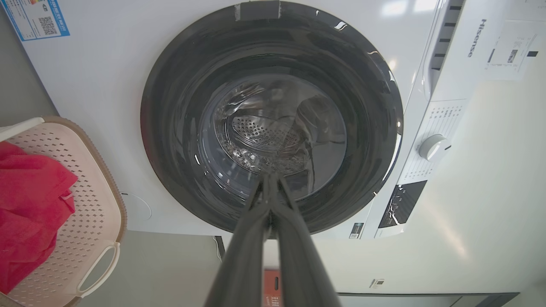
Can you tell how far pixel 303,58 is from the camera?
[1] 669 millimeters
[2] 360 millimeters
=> [2]
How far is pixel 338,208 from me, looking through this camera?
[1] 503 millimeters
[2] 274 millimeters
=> [1]
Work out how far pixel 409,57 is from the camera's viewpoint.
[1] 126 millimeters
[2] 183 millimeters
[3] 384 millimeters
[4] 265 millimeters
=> [3]
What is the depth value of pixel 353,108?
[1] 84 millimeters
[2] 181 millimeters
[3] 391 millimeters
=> [3]
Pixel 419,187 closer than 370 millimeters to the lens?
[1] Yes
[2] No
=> [2]
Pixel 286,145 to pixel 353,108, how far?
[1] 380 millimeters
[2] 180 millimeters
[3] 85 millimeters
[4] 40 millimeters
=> [2]
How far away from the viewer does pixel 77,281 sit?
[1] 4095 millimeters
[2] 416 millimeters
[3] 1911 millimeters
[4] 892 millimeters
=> [2]
